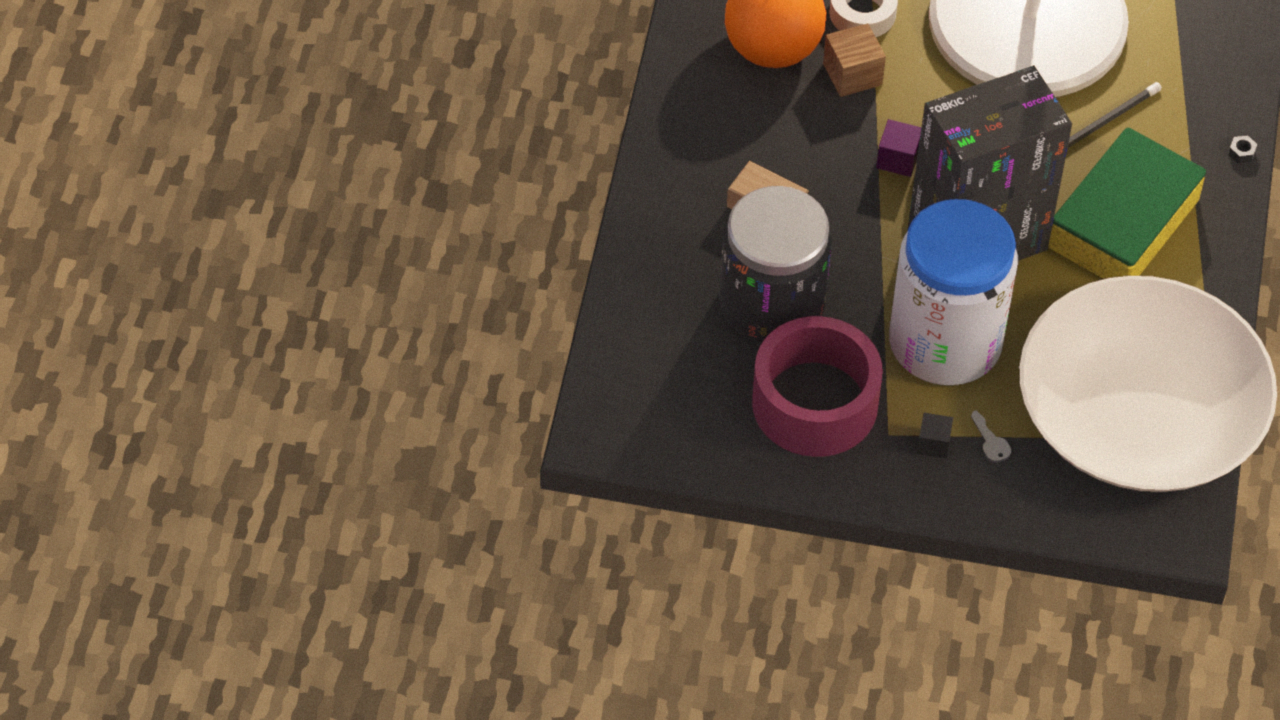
1. Depth ordering question: the spot at x=181, y=131 in front of the key at x=991, y=441 relative to the camera? (yes/no)
No
2. distance camera the spot at x=936, y=589
Depth: 3.46 m.
3. depth of the spot at x=1132, y=5
That's 2.85 m.
